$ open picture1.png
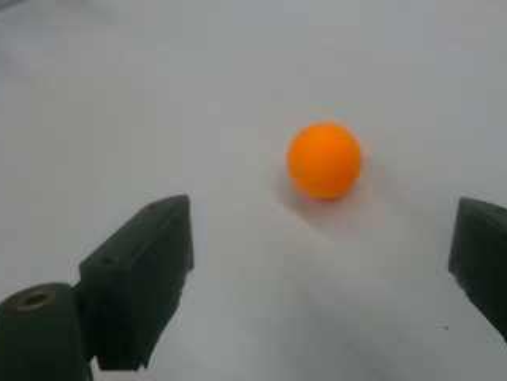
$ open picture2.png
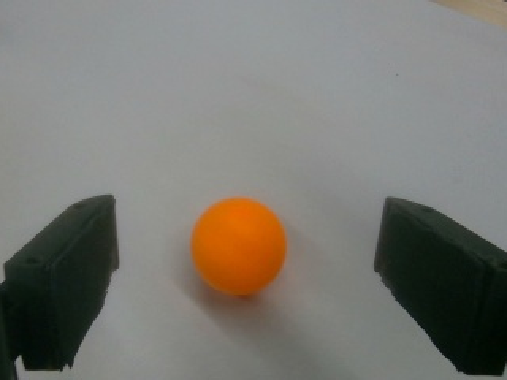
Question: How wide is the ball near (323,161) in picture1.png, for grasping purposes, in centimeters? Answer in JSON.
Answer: {"result_cm": 3.9}

